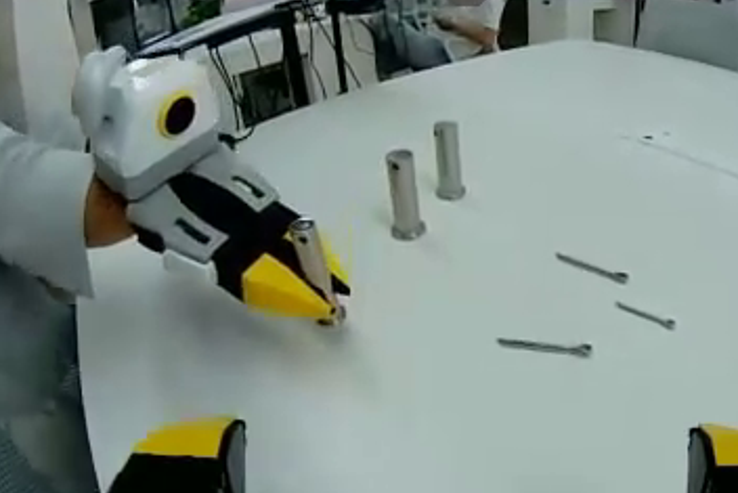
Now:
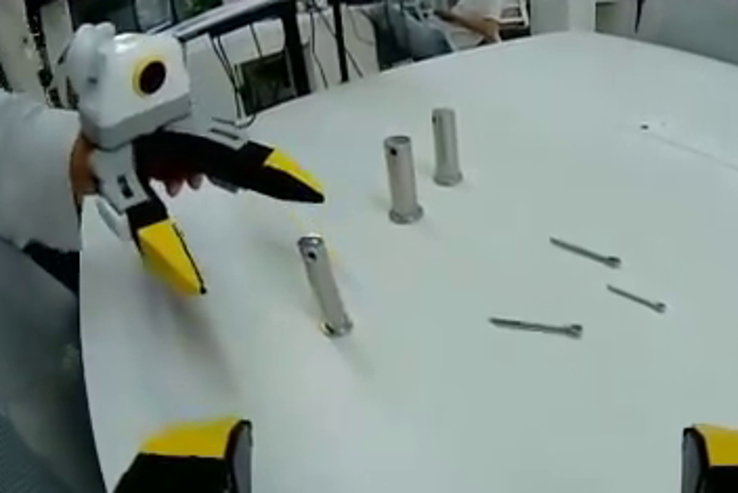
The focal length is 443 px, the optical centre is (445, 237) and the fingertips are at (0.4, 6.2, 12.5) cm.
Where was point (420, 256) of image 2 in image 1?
[424, 273]
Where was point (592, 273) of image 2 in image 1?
[599, 289]
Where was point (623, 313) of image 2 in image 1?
[631, 329]
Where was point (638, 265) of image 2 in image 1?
[644, 278]
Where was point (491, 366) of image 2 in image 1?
[498, 385]
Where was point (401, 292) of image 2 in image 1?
[405, 309]
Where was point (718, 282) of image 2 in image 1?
[724, 294]
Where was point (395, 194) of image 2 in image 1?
[397, 210]
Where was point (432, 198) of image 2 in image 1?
[435, 213]
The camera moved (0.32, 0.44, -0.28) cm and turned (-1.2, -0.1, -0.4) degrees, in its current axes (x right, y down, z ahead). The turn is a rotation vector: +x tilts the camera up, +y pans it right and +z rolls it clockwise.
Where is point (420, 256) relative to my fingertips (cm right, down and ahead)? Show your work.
In image 1: (424, 273)
Lens distortion: small
Without the rotation = (424, 273) rotated by (1.2, 0.1, 0.4) degrees = (425, 264)
Parallax in y = 264 - 256 = 8 px, too small to triangulate
Estimated depth: about 30.2 cm
Right of the camera = (x - centre x) * depth / focal length = (420 - 445) * 30.2 / 443 = -1.7 cm
Down from the camera = (y - centre y) * depth / focal length = (256 - 237) * 30.2 / 443 = 1.3 cm
From the fingertips = (right, down, depth) - fingertips = (-1.7, 1.3, 30.2) - (0.4, 6.2, 12.5) = (-2.1, -4.9, 17.7) cm
Between the fingers? no
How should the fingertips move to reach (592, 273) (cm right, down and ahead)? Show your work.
In image 1: (599, 289)
Lens distortion: small
Without the rotation = (599, 289) rotated by (1.2, 0.1, 0.4) degrees = (599, 281)
Parallax in y = 281 - 273 = 8 px, too small to triangulate
Estimated depth: about 27.5 cm
Right of the camera: about 9.5 cm
Down from the camera: about 2.3 cm
From the fingertips = (right, down, depth) - fingertips = (9.5, 2.3, 27.5) - (0.4, 6.2, 12.5) = (9.1, -3.9, 15.0) cm
Between the fingers? no
